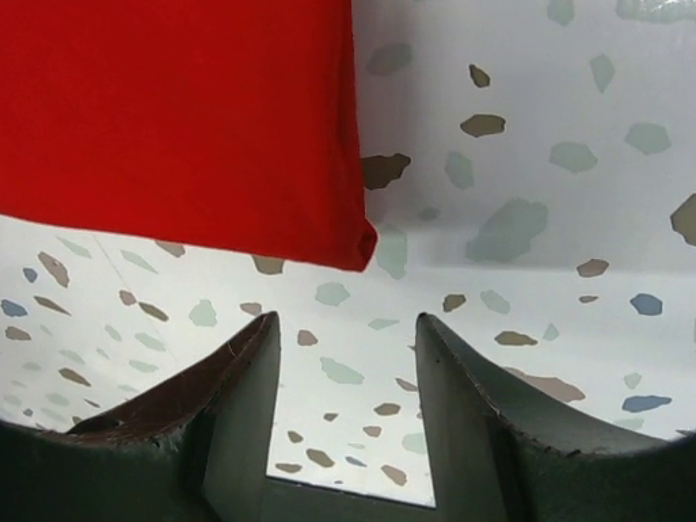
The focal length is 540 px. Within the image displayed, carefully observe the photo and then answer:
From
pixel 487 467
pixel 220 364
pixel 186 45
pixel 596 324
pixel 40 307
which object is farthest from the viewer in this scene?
pixel 40 307

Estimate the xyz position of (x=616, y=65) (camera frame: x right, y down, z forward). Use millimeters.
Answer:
(56, -41, 111)

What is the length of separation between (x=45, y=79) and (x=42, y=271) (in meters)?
0.114

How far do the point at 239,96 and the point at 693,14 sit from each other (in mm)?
98

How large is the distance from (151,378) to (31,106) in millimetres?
161

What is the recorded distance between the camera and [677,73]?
10.9cm

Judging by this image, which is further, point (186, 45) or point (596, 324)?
point (596, 324)

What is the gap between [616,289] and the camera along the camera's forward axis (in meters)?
0.151

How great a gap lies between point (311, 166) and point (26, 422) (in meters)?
0.360

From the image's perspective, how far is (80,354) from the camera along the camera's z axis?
0.914ft

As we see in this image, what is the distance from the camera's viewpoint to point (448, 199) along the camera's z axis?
147 mm

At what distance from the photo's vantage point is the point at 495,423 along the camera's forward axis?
0.075m

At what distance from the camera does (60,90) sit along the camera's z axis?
14.8 centimetres

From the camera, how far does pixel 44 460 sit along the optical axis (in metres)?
0.042

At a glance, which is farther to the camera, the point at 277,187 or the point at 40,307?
the point at 40,307

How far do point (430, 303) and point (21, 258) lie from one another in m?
0.178

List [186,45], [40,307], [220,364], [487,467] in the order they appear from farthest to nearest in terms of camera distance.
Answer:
1. [40,307]
2. [186,45]
3. [220,364]
4. [487,467]

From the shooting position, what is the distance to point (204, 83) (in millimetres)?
132

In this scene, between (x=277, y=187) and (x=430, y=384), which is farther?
(x=277, y=187)

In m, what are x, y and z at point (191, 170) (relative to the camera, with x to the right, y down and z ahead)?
(-0.044, -0.026, 0.151)

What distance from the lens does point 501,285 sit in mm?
163

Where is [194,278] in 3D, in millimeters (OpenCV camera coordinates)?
(-59, 7, 205)

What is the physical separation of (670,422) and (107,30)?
0.213 metres
